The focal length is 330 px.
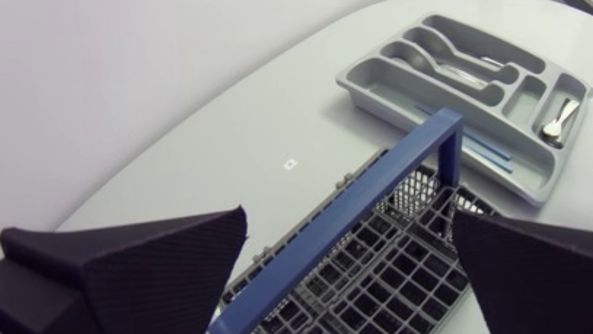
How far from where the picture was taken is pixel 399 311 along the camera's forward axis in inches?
8.65

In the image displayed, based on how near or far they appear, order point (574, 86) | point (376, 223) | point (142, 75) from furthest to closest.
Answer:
point (142, 75) > point (574, 86) > point (376, 223)

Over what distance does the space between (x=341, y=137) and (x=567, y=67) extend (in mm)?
473

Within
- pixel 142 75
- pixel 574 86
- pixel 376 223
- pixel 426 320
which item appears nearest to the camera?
pixel 426 320

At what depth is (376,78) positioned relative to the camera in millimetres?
526

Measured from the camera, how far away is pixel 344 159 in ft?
1.544

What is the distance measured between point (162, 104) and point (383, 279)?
1.749ft

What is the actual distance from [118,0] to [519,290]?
0.598 meters

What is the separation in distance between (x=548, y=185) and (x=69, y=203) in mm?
809

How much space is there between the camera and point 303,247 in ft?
0.541

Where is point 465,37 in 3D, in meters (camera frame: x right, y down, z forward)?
(0.318, -0.246, 0.535)

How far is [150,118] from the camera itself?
601 mm

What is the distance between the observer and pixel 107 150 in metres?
0.570

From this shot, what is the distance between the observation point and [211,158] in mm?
544

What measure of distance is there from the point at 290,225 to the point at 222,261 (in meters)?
0.333

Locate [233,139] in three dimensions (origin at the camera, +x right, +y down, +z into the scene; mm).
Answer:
(-108, -46, 561)

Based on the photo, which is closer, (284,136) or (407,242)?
(407,242)

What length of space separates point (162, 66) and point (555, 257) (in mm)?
628

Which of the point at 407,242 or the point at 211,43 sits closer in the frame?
the point at 407,242

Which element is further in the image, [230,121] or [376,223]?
[230,121]

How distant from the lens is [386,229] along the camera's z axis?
0.261 m

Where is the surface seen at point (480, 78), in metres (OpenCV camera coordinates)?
(0.316, -0.151, 0.493)

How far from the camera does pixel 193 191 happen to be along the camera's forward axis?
1.666ft
